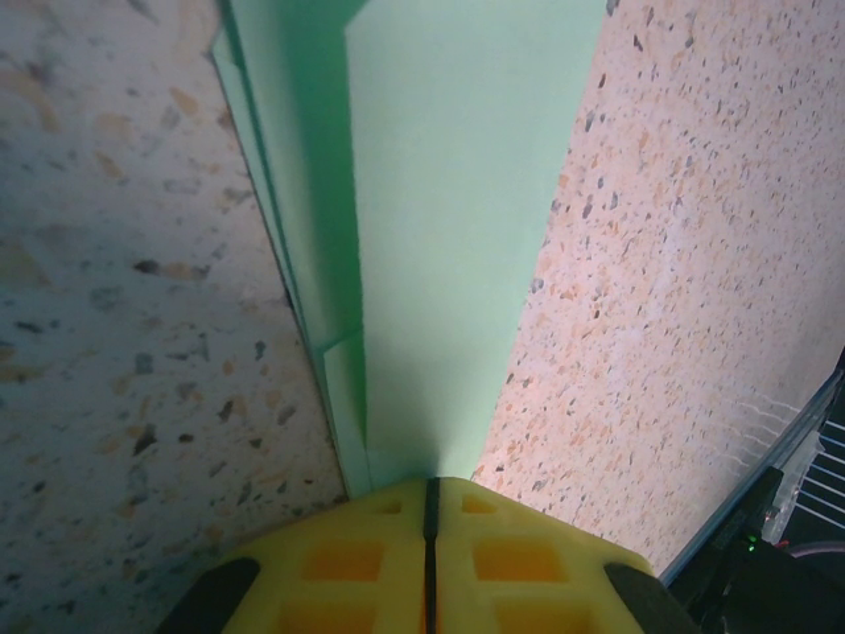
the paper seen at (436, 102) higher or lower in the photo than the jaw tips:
Higher.
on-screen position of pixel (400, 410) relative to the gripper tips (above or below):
Above.
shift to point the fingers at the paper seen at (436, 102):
Right 0 mm, up 68 mm.
